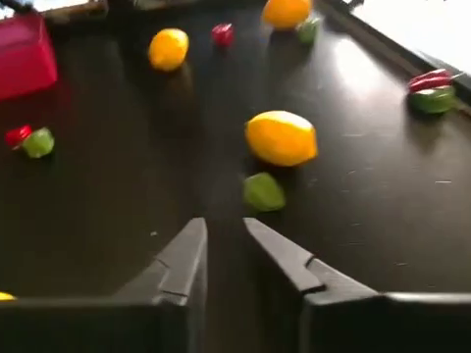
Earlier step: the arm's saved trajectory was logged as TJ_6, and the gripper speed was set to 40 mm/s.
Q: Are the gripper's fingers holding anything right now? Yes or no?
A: No, they're empty.
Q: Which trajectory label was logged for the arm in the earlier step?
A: TJ_6
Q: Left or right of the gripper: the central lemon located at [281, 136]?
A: right
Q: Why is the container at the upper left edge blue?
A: It isn't blue; the container at the upper left is pinkish red.
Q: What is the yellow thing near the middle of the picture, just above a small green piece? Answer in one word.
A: Lemon
